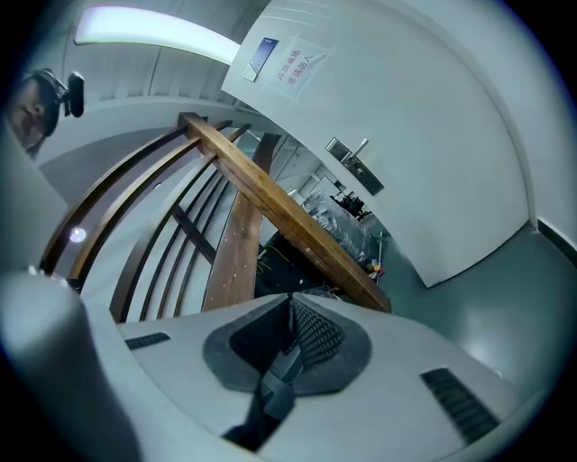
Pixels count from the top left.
So which is further, the lock plate at column 356, row 169 or the point at column 388, row 254? -> point at column 388, row 254
So which is further, the point at column 347, row 246 or the point at column 210, row 231? -> point at column 210, row 231
So which is further, the point at column 331, row 223 or the point at column 385, row 216? -> point at column 331, row 223
So which is further, the point at column 325, row 200 or the point at column 356, row 169? -> point at column 325, row 200
How far is the lock plate at column 356, row 169 located from the point at column 210, row 231? Give it in meters. Just the number. -> 2.20
The point at column 388, row 254 from the point at column 385, row 216, distance? Give it in meters. Just the number. -> 1.01
